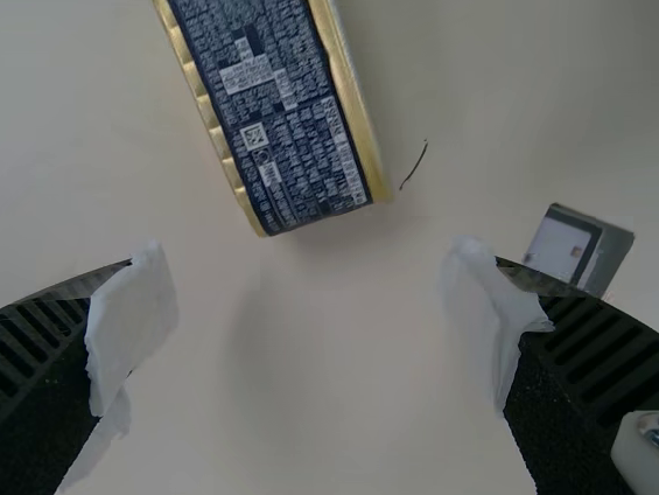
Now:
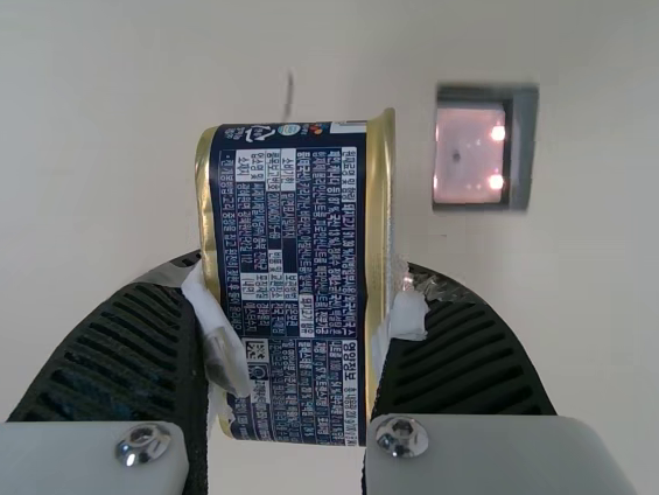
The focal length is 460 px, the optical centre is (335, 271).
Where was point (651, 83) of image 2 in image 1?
out of view
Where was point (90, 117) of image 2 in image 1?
hidden
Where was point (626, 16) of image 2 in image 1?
out of view
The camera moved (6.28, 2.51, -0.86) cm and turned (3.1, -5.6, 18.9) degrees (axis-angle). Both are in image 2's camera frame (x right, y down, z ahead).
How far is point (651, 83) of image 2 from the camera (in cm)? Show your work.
Same point in image 1: out of view, so can't triangulate
Estimated depth ≈ 23.1 cm
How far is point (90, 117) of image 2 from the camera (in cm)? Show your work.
Same point in image 1: hidden, so can't triangulate
Estimated depth ≈ 20.7 cm
